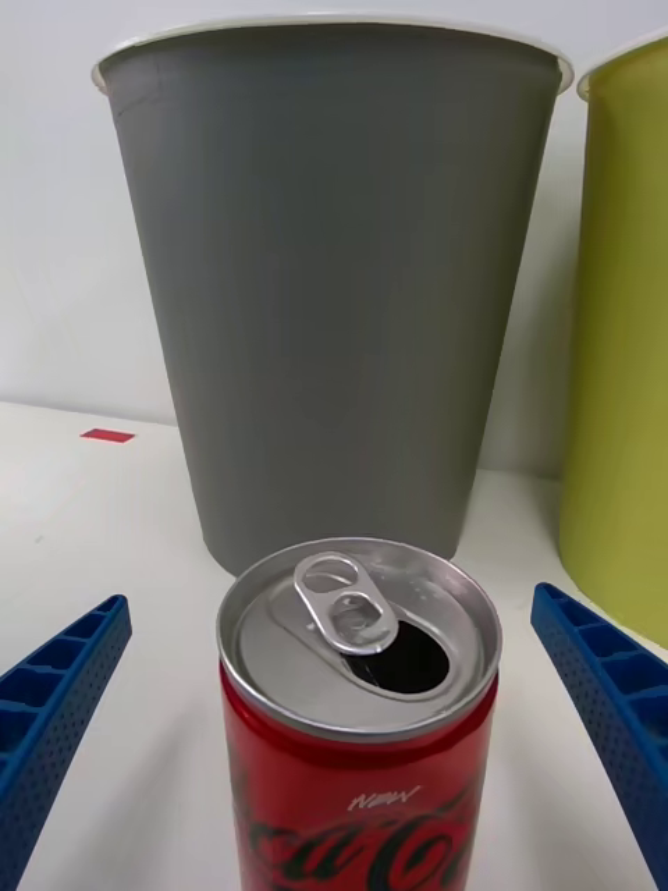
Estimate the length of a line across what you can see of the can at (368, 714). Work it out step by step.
True size ~ 4.5 cm
Edges: (226, 714), (491, 714)
Apparent size = 491 - 226 = 265 px
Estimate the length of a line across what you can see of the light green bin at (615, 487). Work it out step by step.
True size ~ 23.4 cm
Edges: (614, 57), (614, 617)
Apparent size = 617 - 57 = 560 px
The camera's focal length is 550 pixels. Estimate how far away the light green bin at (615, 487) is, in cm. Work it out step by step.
Depth = focal length * true size / apparent size = 550 * 23.4 / 560 = 23.0 cm
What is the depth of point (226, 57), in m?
0.164
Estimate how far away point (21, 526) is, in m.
0.330
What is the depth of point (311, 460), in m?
0.234
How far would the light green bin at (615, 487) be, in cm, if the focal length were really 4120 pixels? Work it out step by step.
Depth = focal length * true size / apparent size = 4120 * 23.4 / 560 = 172.2 cm
